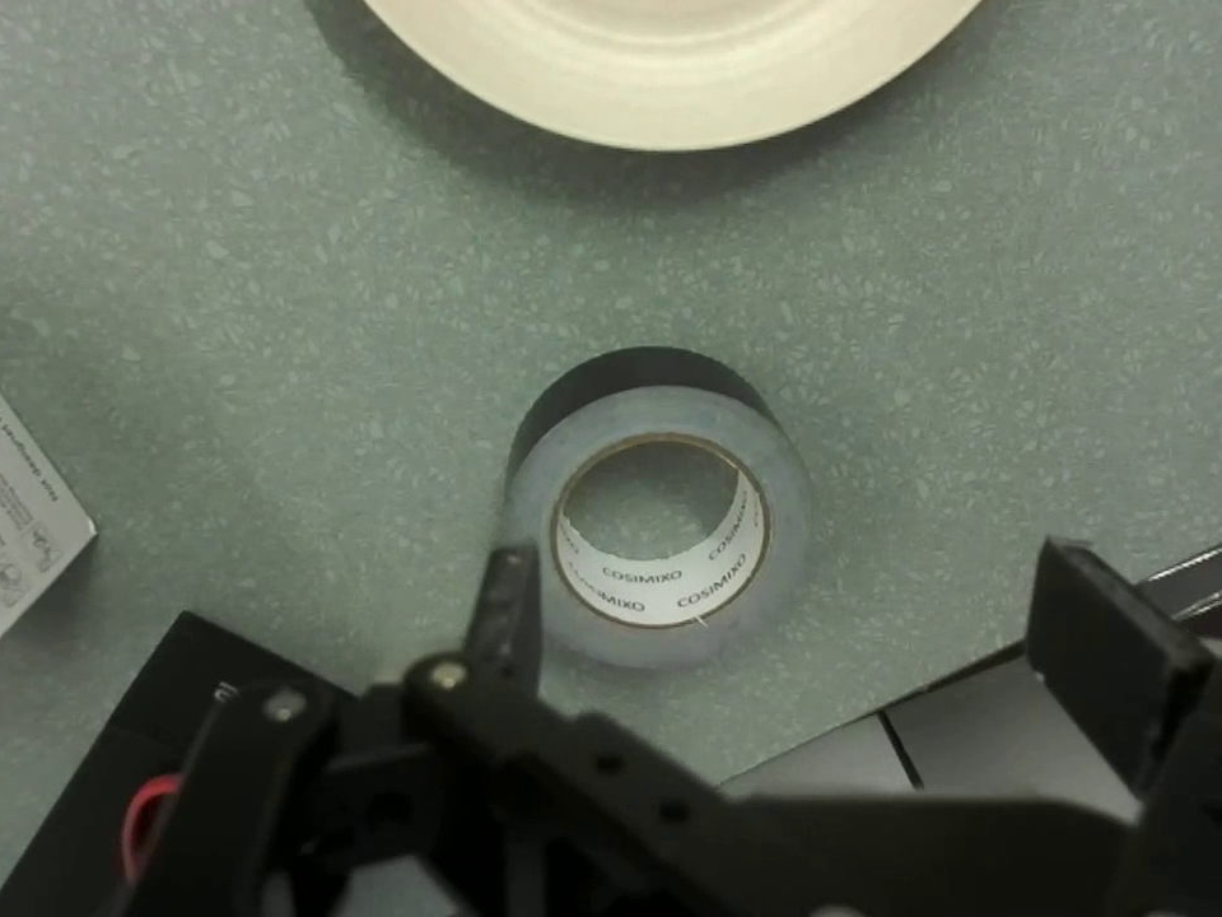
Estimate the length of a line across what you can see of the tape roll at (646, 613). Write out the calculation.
Real size ≈ 12.2 cm
Opposite edges: (582, 364), (724, 644)
Size in the image = √((724 - 582)² + (644 - 364)²) = 314 px
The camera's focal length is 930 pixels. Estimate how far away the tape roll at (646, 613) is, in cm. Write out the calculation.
Distance from the camera = focal length × real size / size in the image = 930 × 12.2 / 314 = 36.1 cm
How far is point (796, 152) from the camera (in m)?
0.341
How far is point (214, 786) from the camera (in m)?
0.095
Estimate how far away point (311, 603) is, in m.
0.408
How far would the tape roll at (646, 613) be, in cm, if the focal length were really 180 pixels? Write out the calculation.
Distance from the camera = focal length × real size / size in the image = 180 × 12.2 / 314 = 7.0 cm
